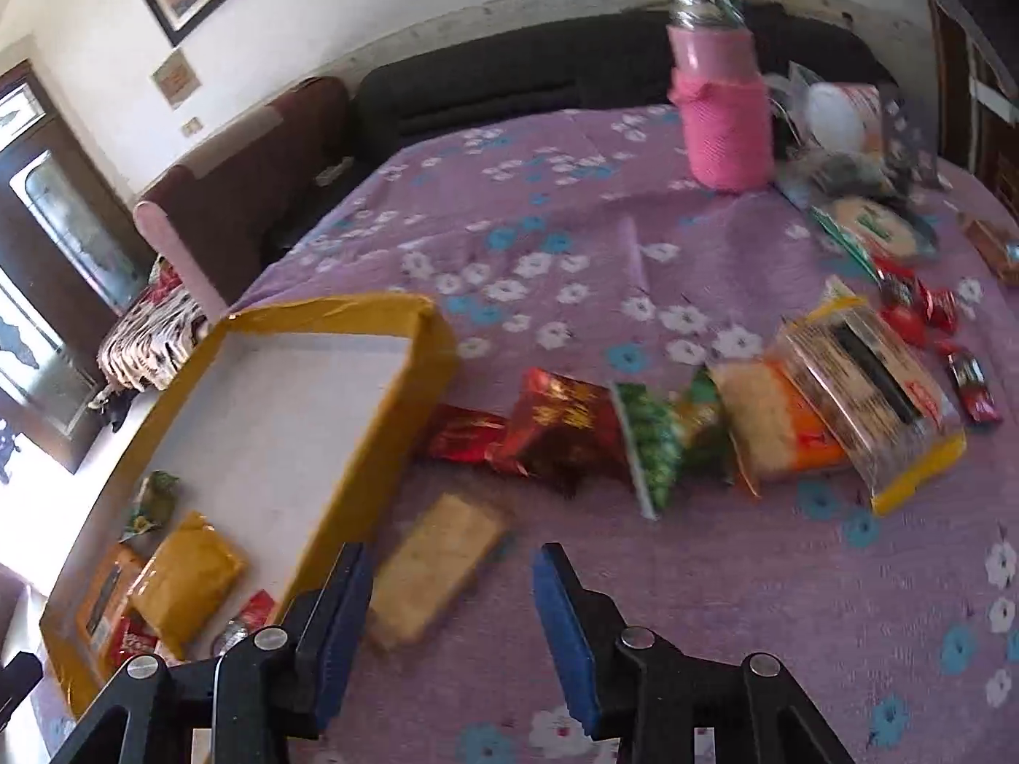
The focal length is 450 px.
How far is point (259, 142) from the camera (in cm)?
115.3
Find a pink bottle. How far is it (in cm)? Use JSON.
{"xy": [724, 119], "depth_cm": 22.8}
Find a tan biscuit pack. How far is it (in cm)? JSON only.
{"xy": [436, 570], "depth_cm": 18.6}
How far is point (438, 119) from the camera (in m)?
1.229
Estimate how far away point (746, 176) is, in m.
0.258
